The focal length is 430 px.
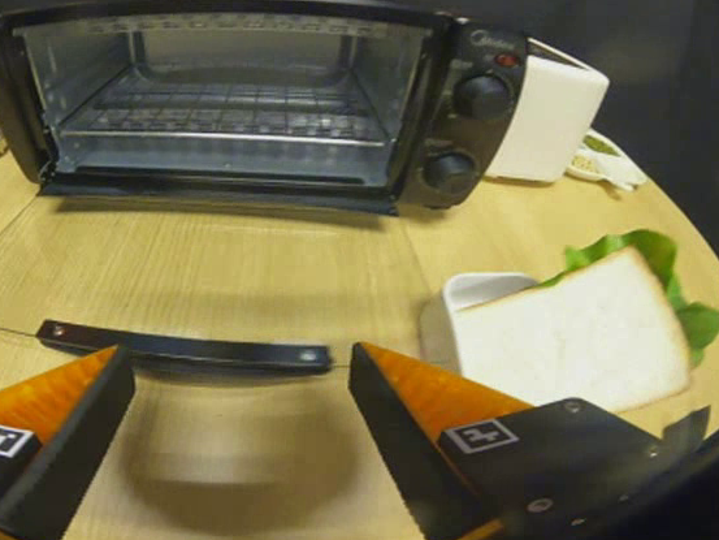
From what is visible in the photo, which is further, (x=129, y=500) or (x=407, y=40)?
(x=407, y=40)

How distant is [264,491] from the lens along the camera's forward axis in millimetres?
183

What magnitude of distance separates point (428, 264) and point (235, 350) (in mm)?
161

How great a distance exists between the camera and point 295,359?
223mm

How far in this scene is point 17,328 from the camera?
0.668 ft

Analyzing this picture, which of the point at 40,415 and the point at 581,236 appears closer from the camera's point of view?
the point at 40,415

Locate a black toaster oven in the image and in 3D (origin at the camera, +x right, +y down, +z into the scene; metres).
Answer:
[460,115], at (0.070, -0.108, 0.252)

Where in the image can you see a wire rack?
[226, 115]

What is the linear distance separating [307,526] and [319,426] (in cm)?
6.5

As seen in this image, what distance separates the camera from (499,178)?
424mm

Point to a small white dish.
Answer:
[473, 297]

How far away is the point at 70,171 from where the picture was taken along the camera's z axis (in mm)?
275

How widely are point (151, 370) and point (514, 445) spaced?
0.644 ft

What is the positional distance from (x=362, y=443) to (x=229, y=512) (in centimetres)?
7.9

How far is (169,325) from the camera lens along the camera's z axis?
0.24 metres

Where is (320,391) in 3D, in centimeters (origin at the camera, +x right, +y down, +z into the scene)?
(-1.8, 7.8, 23.0)

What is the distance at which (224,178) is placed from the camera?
0.976ft

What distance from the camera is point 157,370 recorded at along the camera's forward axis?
0.21 m

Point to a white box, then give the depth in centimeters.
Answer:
[551,115], 34.5 centimeters

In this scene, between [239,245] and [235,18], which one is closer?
[235,18]

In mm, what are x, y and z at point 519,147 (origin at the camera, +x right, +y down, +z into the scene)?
(161, -125, 378)
